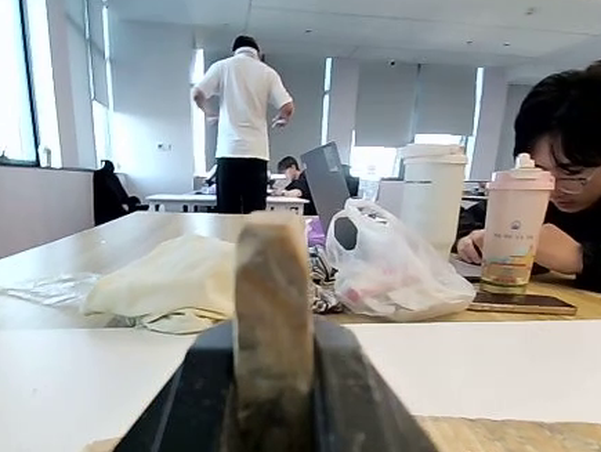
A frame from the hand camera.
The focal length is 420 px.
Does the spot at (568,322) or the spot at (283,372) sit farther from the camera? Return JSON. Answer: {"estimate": "spot at (568,322)"}
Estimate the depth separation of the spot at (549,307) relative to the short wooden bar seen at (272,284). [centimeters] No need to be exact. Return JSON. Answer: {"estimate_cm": 39}
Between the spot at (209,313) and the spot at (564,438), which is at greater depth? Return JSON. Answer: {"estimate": "spot at (209,313)"}
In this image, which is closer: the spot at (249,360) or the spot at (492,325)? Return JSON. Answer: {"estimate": "spot at (249,360)"}
